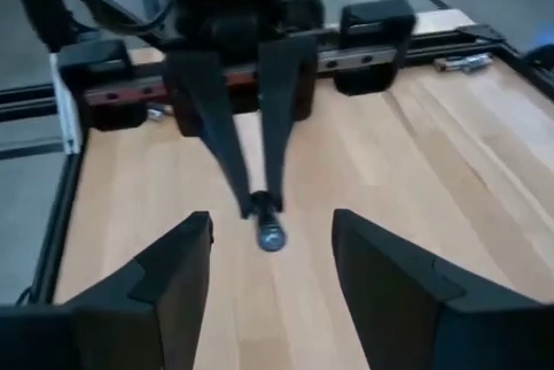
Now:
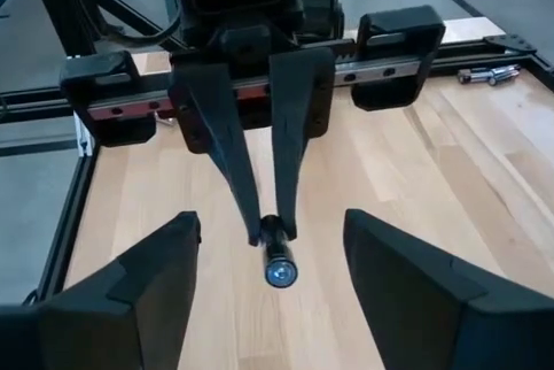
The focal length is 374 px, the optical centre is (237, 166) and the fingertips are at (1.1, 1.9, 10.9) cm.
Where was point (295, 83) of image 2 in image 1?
[282, 68]
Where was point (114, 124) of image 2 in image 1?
[109, 109]
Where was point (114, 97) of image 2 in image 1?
[109, 83]
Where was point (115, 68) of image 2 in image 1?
[109, 55]
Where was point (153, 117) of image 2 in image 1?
[144, 105]
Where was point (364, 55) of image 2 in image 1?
[344, 44]
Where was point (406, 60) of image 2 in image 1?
[383, 48]
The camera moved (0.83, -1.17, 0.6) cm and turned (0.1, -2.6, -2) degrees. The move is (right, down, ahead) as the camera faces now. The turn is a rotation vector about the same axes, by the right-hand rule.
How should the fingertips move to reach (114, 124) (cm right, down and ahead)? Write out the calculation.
Same point in image 1: (109, 109)
Lens distortion: small
With the camera's turn undone = (109, 109) rotated by (-0.1, 2.6, 2) degrees = (130, 106)
Disparity in y = 106 - 124 = -18 px
Pixels from centre = 106 - 166 = -60 px
Depth = (focal length × move down - pixels from centre × move ahead) / disparity = (374 × (-1.17) - (-60) × 0.6) / (-18) = (-437.58 - (-36)) / (-18) = -401.58 / (-18) = 22.3 cm
Right of the camera = (x - centre x) × depth / focal length = (114 - 237) × 22.3 / 374 = -7.3 cm
Down from the camera = (y - centre y) × depth / focal length = (124 - 166) × 22.3 / 374 = -2.5 cm
From the fingertips = (right, down, depth) - fingertips = (-7.3, -2.5, 22.3) - (1.1, 1.9, 10.9) = (-8.4, -4.4, 11.4) cm
Between the fingers? no
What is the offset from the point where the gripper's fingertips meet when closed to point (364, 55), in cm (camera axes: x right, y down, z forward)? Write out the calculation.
Same point in image 1: (344, 44)
Lens distortion: small
With the camera's turn undone = (344, 44) rotated by (-0.1, 2.6, 2) degrees = (367, 47)
Disparity in y = 47 - 55 = -8 px, too small to triangulate
Estimated depth ≈ 19.3 cm
Right of the camera = (x - centre x) × depth / focal length = (364 - 237) × 19.3 / 374 = 6.6 cm
Down from the camera = (y - centre y) × depth / focal length = (55 - 166) × 19.3 / 374 = -5.7 cm
From the fingertips = (right, down, depth) - fingertips = (6.6, -5.7, 19.3) - (1.1, 1.9, 10.9) = (5.5, -7.6, 8.4) cm
Between the fingers? no
